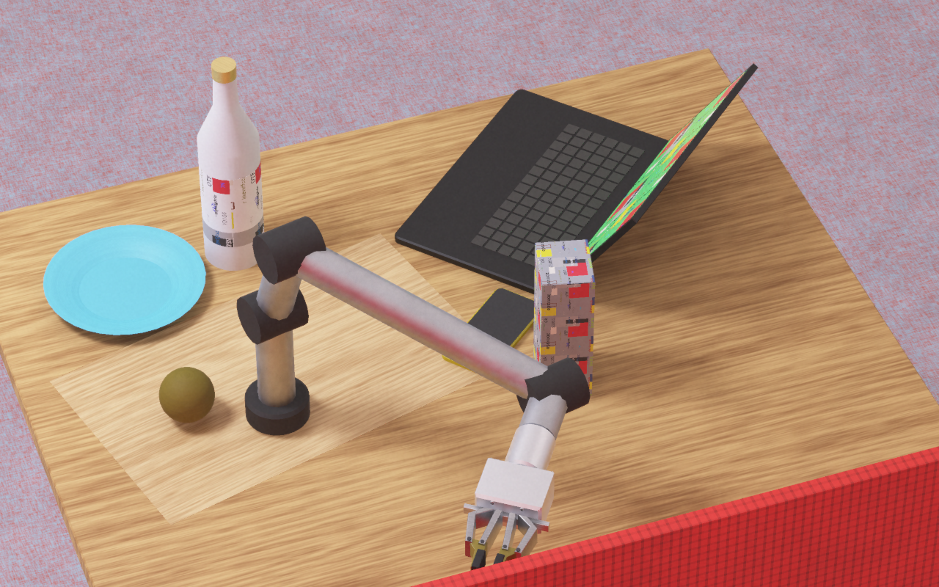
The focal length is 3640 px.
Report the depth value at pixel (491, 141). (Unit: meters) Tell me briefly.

The camera is 4.71 m from pixel (491, 141).

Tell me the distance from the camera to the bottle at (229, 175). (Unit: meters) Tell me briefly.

It's 4.44 m away.

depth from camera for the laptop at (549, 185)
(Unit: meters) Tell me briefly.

It's 4.65 m away.

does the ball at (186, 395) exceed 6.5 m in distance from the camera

nope

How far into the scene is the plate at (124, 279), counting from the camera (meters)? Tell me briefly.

Looks like 4.53 m.

